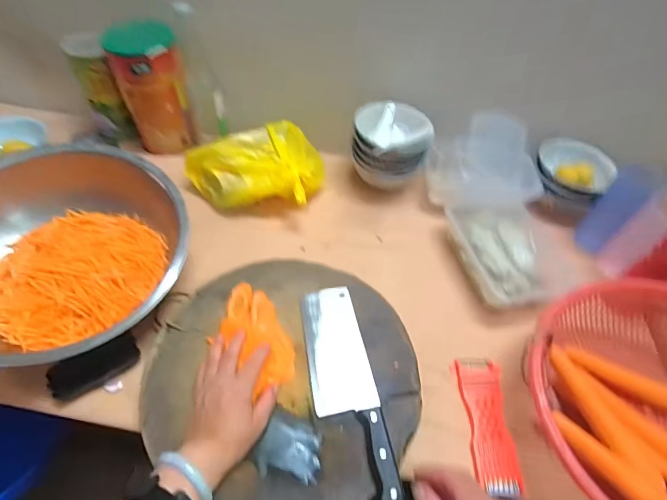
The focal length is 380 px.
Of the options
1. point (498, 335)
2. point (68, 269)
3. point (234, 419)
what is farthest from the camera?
point (498, 335)

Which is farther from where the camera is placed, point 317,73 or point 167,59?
point 317,73

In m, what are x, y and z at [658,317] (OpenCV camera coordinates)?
(0.507, 0.106, 0.599)

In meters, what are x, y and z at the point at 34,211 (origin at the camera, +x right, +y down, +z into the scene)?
(-0.450, -0.057, 0.578)

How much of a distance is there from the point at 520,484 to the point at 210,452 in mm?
379

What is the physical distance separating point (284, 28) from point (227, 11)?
11.8 cm

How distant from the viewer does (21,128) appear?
0.770 meters

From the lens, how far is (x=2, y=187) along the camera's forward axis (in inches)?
22.50

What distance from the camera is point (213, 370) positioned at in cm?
47.2

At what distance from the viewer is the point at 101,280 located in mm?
559

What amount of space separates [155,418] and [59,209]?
0.369m

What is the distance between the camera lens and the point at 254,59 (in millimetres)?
812

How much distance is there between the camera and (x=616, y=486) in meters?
0.455

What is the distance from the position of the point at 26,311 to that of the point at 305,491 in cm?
45.0

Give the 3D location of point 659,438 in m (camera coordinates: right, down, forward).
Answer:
(0.418, 0.242, 0.493)

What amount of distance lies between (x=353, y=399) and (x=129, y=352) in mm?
327

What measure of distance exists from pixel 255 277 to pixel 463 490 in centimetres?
38.9

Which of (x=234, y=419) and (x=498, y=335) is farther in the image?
(x=498, y=335)

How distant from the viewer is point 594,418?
1.640ft

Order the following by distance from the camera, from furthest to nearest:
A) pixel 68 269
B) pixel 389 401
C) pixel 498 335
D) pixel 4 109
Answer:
pixel 4 109 > pixel 498 335 > pixel 68 269 > pixel 389 401

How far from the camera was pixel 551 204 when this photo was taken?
0.758 metres

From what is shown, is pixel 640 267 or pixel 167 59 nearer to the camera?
pixel 640 267

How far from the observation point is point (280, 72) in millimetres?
829
